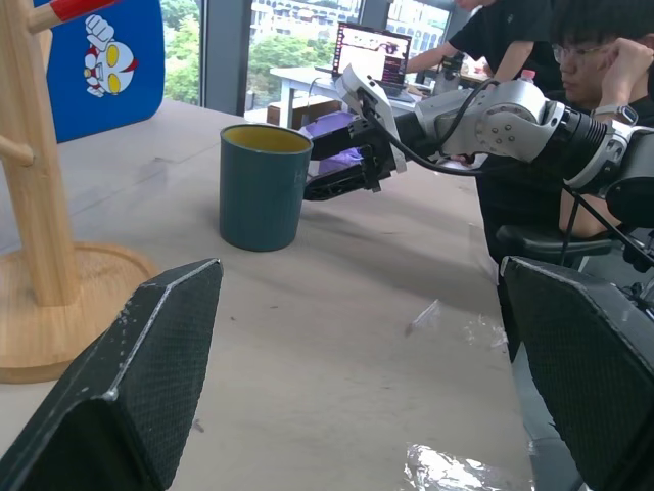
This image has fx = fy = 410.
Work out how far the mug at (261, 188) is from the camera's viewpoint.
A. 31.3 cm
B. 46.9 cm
A
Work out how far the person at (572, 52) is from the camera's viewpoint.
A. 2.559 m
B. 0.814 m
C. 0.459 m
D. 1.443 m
B
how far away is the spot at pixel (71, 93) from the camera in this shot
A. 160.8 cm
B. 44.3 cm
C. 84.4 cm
B
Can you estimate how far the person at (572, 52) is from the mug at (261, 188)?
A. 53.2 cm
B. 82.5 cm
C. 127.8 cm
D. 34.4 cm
B
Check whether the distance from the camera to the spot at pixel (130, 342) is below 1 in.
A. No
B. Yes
A
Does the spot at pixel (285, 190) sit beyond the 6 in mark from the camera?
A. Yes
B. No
A
